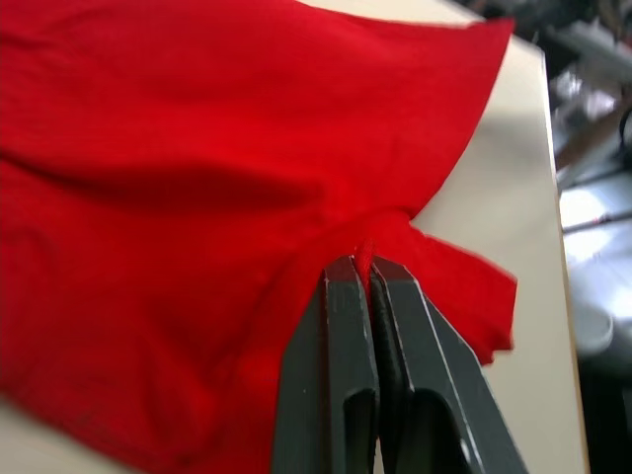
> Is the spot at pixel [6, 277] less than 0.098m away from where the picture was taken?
no
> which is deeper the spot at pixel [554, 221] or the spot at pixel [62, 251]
Farther: the spot at pixel [554, 221]
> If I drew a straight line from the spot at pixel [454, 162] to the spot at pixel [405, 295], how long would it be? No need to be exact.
I get 0.20m.
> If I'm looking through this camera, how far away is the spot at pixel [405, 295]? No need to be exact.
Maybe 0.07m.
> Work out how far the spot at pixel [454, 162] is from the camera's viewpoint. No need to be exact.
It's about 0.25m away.
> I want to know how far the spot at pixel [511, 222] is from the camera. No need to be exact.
Somewhere near 0.27m.
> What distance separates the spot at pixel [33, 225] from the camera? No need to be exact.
Roughly 0.16m.
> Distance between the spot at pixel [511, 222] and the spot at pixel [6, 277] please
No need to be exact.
About 0.29m apart.
